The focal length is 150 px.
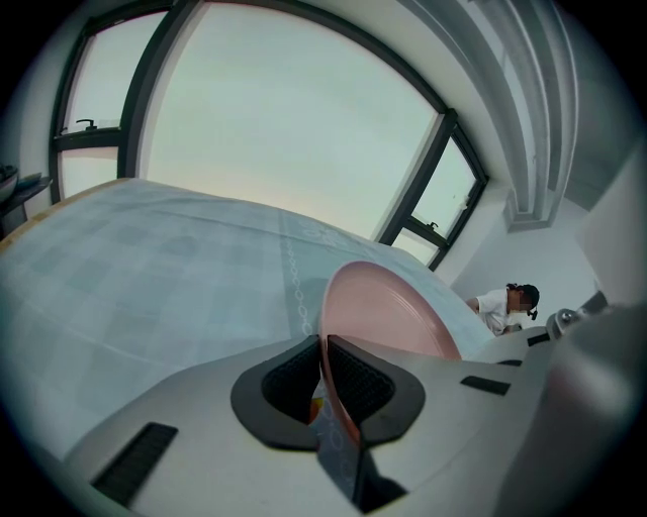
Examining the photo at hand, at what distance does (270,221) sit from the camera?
0.384 meters

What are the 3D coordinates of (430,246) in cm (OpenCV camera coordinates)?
(108.0, -12.2, 136.3)

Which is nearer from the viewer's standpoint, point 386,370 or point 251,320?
point 386,370

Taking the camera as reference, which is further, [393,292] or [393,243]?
[393,243]

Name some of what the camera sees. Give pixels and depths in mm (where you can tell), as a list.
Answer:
- windows [273, 131]
- pink plate [389, 308]: 193 mm

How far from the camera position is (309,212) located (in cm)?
88.6

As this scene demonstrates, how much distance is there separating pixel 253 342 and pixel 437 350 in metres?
0.230

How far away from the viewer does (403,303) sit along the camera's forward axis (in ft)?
0.684

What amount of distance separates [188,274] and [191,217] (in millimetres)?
174

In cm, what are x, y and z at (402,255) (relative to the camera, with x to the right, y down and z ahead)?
(37.0, -1.4, 66.6)

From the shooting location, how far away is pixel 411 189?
89.5 centimetres

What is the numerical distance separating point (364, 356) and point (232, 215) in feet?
1.256

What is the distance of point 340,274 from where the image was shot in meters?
0.170

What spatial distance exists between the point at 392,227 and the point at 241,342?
43.02 inches

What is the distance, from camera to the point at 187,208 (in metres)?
0.268

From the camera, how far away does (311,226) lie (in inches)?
18.83

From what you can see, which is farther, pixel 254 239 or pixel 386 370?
pixel 254 239

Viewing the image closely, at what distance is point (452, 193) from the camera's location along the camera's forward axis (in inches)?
41.36
